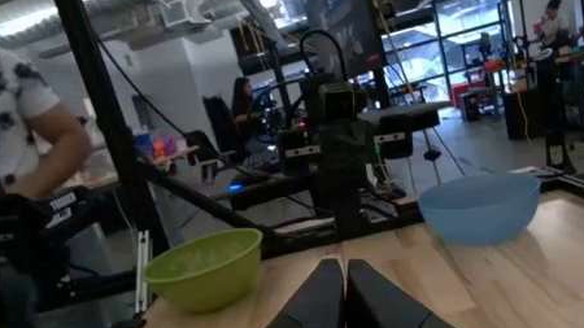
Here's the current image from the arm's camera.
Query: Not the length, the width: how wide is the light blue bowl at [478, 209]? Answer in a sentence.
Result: The light blue bowl at [478, 209] has a width of 15.0 cm.
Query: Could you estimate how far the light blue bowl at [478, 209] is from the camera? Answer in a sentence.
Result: Along the camera's viewing axis, the light blue bowl at [478, 209] is 56.1 cm out.
